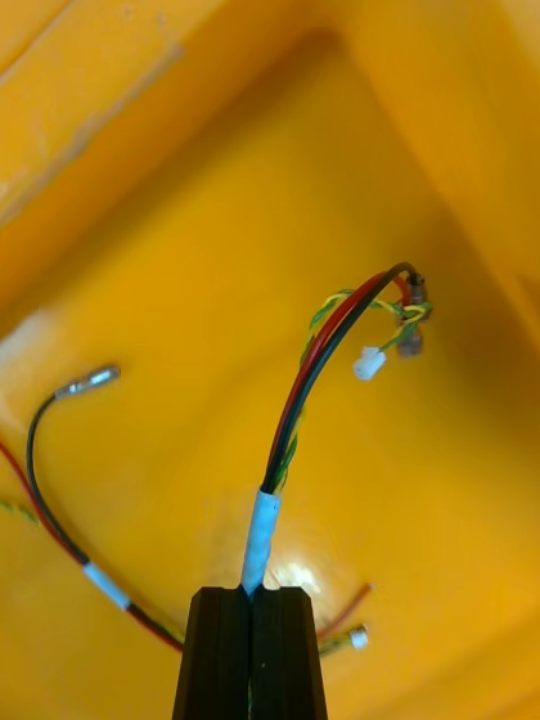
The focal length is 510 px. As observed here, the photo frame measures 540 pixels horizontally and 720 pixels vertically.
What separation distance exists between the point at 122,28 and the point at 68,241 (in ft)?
0.245

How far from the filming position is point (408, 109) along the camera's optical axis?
0.451 feet

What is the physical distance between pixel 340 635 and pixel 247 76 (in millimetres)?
205

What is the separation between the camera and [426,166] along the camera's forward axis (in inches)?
5.94

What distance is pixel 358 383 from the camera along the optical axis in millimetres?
173

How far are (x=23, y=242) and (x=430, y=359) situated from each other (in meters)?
0.128

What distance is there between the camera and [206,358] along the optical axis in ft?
0.544

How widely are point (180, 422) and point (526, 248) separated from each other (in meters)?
0.117

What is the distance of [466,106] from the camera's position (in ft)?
0.373

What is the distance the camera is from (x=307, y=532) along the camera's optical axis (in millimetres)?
191

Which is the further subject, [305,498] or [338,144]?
[305,498]

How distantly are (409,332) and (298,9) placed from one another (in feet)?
0.315

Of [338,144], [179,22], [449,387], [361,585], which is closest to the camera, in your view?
[179,22]

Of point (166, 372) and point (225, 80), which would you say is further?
point (166, 372)

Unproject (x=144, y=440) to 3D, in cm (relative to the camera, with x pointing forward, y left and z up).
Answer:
(17.3, 4.3, -2.8)

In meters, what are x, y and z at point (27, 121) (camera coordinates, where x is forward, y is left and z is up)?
(0.082, 0.040, 0.040)

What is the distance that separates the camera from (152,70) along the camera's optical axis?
8.2 centimetres

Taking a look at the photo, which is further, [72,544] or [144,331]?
[72,544]

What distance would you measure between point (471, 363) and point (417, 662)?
0.441ft

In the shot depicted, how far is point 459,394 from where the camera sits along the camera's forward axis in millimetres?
177

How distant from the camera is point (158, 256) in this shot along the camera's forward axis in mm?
154

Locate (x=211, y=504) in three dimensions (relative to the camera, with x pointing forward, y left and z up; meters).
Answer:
(0.184, 0.021, -0.052)

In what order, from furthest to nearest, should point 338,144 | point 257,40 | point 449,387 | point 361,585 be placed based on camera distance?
1. point 361,585
2. point 449,387
3. point 338,144
4. point 257,40
